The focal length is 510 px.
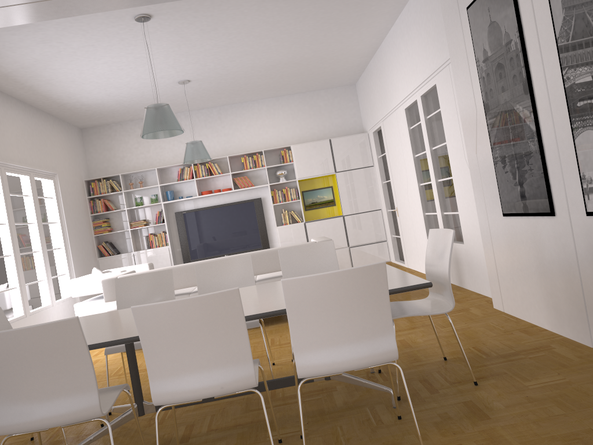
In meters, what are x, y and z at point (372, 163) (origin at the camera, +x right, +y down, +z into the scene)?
(1.43, -0.92, 9.70)

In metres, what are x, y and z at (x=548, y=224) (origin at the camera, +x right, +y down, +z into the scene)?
(1.79, 0.09, 3.64)

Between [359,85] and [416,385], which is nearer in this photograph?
[416,385]

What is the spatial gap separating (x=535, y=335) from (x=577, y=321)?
39 centimetres

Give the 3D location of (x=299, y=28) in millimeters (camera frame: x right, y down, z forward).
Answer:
(40, -2319, 6509)

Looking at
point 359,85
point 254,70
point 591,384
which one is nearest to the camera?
point 591,384

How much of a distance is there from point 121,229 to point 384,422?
7968 mm

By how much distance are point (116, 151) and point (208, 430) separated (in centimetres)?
776

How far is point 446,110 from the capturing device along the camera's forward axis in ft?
18.5

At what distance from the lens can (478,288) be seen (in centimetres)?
560

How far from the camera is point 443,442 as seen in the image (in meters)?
2.45

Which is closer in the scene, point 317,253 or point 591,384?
point 591,384

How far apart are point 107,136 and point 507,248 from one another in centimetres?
790

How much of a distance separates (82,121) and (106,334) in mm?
7379

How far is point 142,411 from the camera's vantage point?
3.20 m

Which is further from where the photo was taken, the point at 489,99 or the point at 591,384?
the point at 489,99

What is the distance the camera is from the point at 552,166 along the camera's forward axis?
3.46m

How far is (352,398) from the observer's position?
3.21 metres

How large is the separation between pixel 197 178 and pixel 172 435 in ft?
22.5

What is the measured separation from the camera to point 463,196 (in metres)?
5.56

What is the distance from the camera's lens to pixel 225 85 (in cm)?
854

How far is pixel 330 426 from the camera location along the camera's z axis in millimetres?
2862

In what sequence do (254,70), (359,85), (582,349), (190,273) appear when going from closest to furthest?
(582,349)
(190,273)
(254,70)
(359,85)
